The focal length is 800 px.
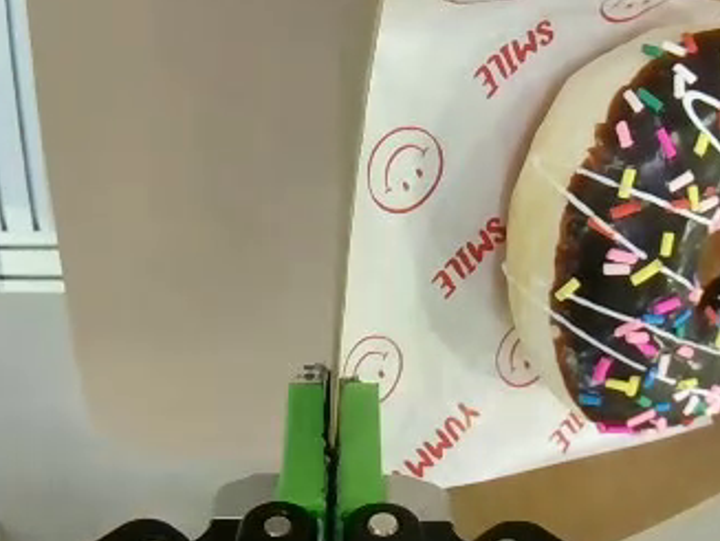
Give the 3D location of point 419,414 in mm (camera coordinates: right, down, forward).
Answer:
(13, 32, 174)

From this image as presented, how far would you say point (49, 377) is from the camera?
160.8 cm

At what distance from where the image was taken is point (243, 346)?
53.6cm

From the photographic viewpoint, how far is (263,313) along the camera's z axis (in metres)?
0.525

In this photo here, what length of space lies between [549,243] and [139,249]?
0.395m

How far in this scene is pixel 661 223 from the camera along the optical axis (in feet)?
0.468

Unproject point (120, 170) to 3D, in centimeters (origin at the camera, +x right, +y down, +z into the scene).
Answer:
(-14.7, -6.1, 47.2)

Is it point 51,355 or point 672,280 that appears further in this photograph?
point 51,355

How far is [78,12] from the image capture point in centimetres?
42.6

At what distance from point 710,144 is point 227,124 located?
36.1 cm

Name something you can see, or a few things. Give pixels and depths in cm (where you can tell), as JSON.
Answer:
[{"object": "cardboard box", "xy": [465, 322]}, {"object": "sprinkled donut", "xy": [674, 232], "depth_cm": 14.4}]

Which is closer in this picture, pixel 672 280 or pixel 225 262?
pixel 672 280

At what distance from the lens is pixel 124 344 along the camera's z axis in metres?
0.530

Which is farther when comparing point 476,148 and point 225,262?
point 225,262

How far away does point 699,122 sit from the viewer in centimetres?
13.9

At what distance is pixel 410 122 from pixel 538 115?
2.7 centimetres

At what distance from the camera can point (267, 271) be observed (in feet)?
1.676

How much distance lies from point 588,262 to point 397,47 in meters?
0.053
